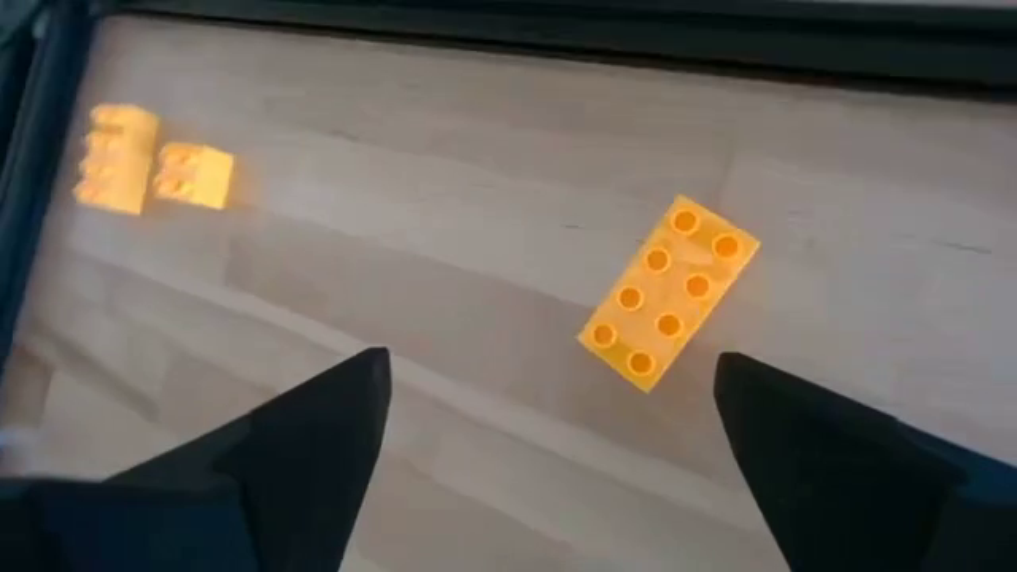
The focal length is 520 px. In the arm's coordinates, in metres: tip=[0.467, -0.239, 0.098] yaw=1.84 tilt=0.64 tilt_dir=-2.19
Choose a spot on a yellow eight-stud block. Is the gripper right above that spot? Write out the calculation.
Yellow eight-stud block: pixel (671, 293)
Going straight down, the gripper lands at: (630, 363)
Gap right in the image: about 0.015 m
Gap up in the image: about 0.024 m
Image right, in the arm's axes = (cos(yaw), sin(yaw)) = (cos(1.84), sin(1.84)) = (-0.266, 0.964)
Image up, in the arm's axes = (-sin(yaw), cos(yaw)) = (-0.964, -0.266)
Move = gap right * image right + gap up * image up = 0.015 * (-0.266, 0.964) + 0.024 * (-0.964, -0.266) = (-0.027, 0.008) m
Target = tip + move = (0.467, -0.239) + (-0.027, 0.008) = (0.440, -0.231) m
Length of the move = sqrt((-0.027)^2 + 0.008^2) = 0.028 m
Lined up (within 0.02 m)? 0.028 >= 0.02, so no
